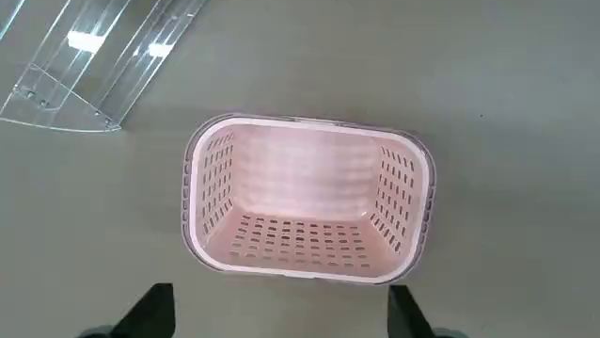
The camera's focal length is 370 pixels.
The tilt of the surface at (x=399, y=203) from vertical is 5 deg.
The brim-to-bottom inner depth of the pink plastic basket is 17.1 centimetres.
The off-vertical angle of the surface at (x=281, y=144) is 88 deg.
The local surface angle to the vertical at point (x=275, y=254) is 3 deg.
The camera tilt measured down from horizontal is 78 deg.
